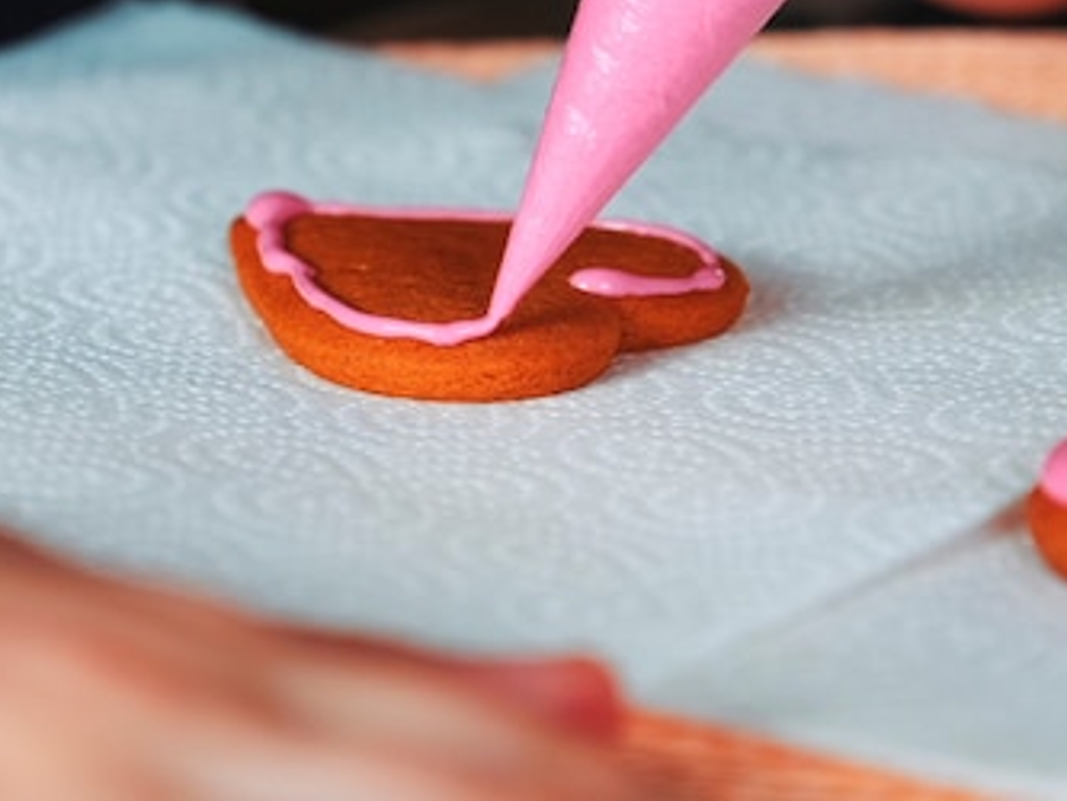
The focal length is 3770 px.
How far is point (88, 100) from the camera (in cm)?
63.7
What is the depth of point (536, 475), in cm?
48.4
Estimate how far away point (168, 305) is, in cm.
54.2
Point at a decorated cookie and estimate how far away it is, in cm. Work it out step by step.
Pixel: (450, 283)
Edge pixels: (238, 277), (738, 309)
Apparent span = sqrt((738 - 238)**2 + (309 - 277)**2) = 501 px
Actual span ~ 7.0 cm
Depth = focal length * actual span / apparent span = 3770 * 7.0 / 501 = 52.7 cm
